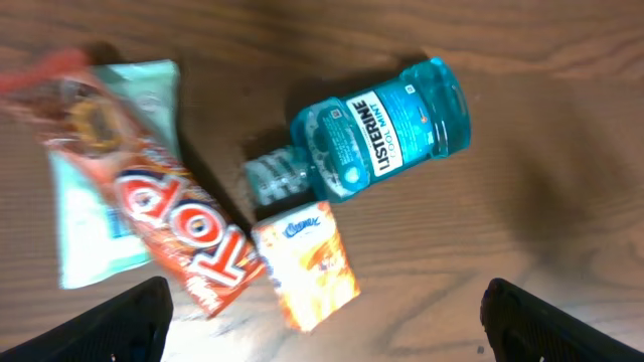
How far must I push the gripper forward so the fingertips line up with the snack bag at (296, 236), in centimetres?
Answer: 10.3 centimetres from the fingertips.
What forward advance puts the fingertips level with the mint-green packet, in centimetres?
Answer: 7.6 centimetres.
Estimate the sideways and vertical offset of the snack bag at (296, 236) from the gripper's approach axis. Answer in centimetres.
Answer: It's 1.7 centimetres left and 5.3 centimetres down in the gripper's frame.
